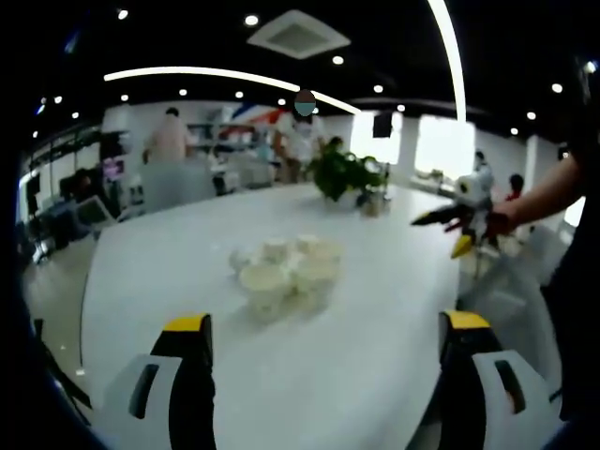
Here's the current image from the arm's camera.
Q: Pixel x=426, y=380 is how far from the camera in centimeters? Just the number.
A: 20.1
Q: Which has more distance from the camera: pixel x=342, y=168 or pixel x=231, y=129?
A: pixel x=231, y=129
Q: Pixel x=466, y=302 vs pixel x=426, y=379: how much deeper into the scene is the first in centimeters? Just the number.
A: 14.0
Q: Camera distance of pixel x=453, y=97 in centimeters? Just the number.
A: 296.5
